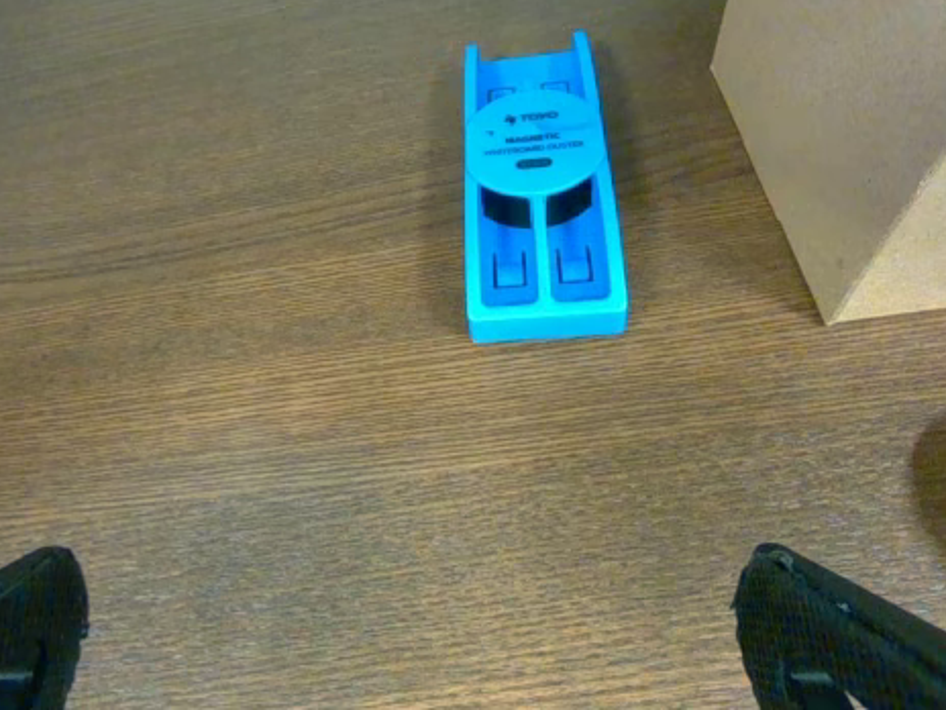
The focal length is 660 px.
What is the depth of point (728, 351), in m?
0.22
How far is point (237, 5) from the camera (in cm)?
37.0
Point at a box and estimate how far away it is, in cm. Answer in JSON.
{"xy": [898, 107], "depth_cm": 16.5}
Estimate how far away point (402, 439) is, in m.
0.22
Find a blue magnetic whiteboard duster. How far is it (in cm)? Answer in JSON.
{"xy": [545, 251], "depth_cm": 22.3}
